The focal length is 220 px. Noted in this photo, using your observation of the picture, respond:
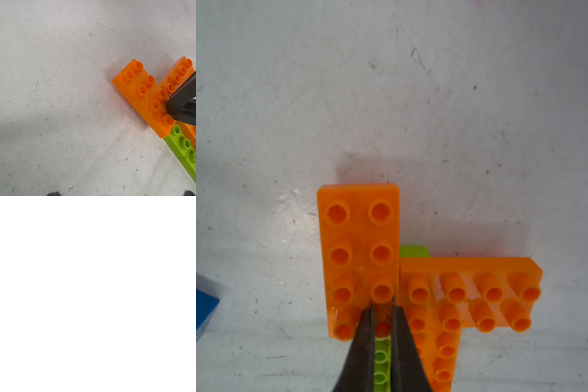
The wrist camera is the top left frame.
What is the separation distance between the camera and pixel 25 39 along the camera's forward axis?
0.544 feet

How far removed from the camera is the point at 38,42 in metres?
0.17

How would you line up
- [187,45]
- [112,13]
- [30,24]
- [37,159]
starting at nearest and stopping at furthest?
1. [37,159]
2. [30,24]
3. [112,13]
4. [187,45]

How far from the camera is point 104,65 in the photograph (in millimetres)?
197

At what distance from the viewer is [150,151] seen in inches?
7.77

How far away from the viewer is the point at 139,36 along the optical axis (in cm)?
23.3

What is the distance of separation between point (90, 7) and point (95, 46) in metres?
0.04

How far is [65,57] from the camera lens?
179 mm

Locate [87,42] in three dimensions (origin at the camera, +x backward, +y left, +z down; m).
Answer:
(-0.195, 0.008, -0.047)

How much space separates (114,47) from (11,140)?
0.390ft

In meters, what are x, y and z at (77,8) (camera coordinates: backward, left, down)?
(-0.200, 0.018, -0.079)

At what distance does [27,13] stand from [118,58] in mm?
88

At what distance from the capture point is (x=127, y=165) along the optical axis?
7.20 inches

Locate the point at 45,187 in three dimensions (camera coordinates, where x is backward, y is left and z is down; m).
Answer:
(-0.147, 0.033, 0.052)

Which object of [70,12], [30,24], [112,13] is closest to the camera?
[30,24]

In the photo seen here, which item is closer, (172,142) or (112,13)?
(172,142)

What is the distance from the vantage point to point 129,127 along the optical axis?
0.633ft

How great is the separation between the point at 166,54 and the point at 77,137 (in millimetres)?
144

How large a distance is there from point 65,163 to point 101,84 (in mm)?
68

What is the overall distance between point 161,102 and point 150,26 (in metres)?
0.10

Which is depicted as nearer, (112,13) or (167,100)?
(167,100)

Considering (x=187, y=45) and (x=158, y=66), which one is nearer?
(x=158, y=66)

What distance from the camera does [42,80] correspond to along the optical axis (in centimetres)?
16.4
